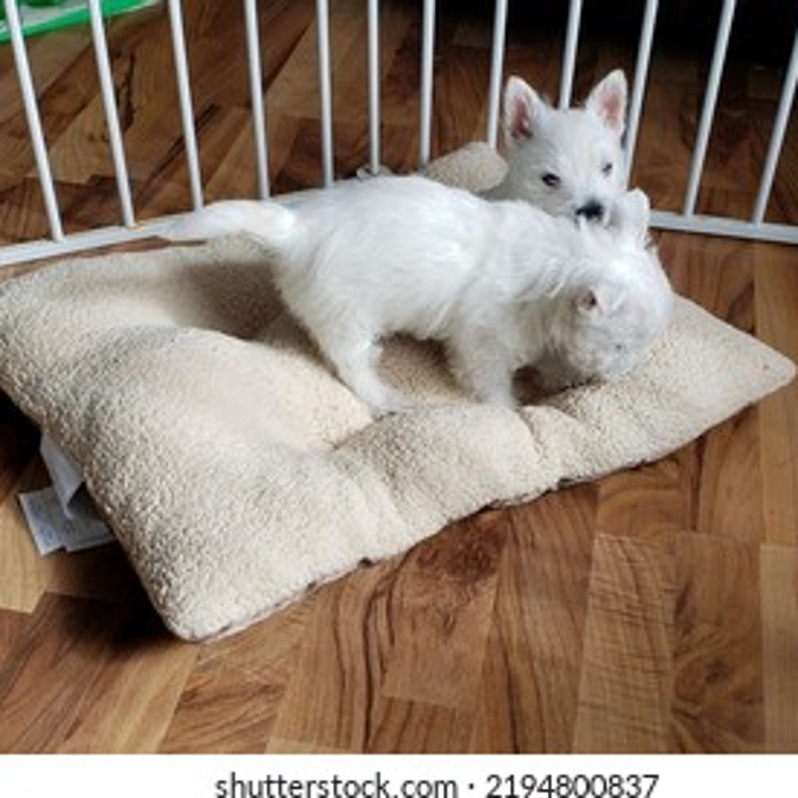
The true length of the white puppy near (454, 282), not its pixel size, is 1.3 feet.
